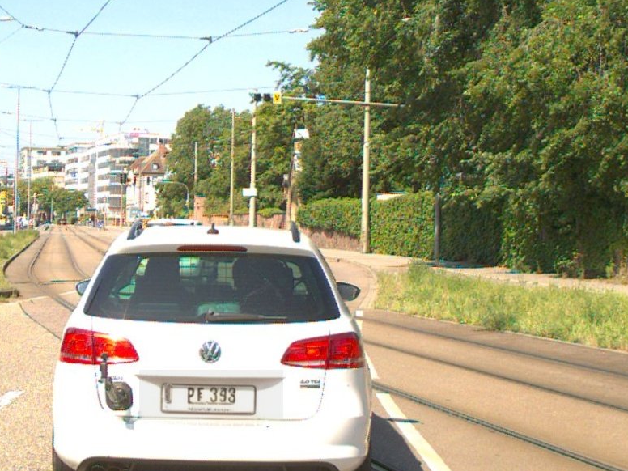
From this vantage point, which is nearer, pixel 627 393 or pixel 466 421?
pixel 466 421

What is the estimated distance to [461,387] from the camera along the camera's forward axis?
1226 centimetres

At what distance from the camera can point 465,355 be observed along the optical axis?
15.4 metres

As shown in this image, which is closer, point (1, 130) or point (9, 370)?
point (9, 370)

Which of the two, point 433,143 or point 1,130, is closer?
point 1,130

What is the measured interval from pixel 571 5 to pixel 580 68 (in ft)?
5.22

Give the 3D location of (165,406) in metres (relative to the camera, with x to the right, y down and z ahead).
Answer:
(-0.69, 0.76, 6.05)

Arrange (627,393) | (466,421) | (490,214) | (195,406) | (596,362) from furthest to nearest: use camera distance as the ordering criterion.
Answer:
(490,214) → (596,362) → (627,393) → (466,421) → (195,406)

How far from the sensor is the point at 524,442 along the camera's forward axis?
29.7ft

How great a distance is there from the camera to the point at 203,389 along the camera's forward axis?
6151 millimetres

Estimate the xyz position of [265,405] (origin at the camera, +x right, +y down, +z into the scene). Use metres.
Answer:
(-0.23, 0.75, 6.09)

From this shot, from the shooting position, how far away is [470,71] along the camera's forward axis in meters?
37.3

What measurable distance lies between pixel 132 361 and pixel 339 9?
3629 centimetres

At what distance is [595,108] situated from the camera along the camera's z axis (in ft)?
105

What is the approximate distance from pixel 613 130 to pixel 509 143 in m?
10.3

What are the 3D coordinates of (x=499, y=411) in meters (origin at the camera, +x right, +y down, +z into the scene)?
(1.47, 1.33, 10.67)

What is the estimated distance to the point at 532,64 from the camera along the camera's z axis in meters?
32.7

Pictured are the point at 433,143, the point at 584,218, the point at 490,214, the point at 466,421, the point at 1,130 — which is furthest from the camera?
the point at 490,214

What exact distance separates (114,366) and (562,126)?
28413 mm

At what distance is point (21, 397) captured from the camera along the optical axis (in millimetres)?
10779

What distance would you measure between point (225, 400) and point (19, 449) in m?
2.80

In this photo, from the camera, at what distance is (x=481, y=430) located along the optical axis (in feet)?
31.2

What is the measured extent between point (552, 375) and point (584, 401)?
2.29m
